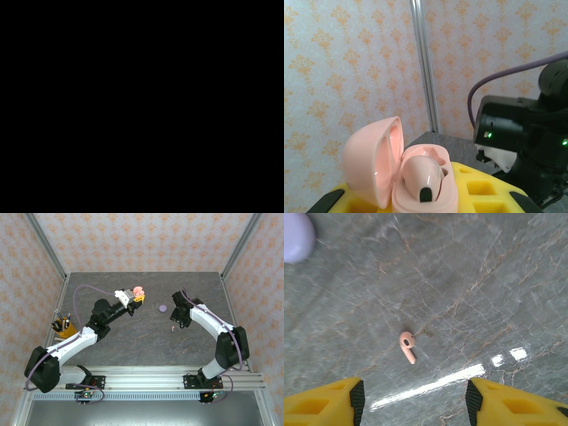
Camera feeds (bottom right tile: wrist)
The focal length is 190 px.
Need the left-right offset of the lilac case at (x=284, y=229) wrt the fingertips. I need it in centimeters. 11.0cm to the left.
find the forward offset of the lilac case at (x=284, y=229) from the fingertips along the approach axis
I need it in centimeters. Approximately 10.4cm.
